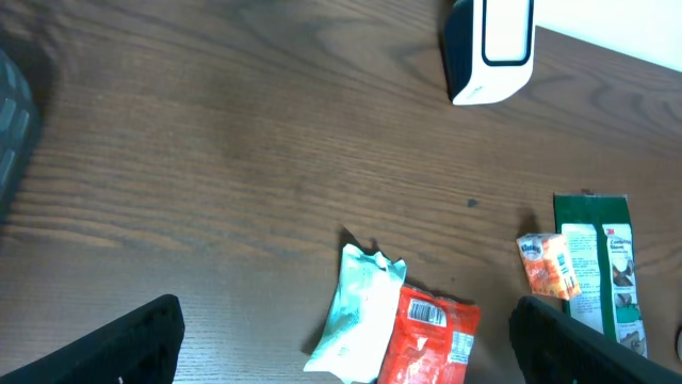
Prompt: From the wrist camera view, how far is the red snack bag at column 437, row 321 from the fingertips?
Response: 30.6 centimeters

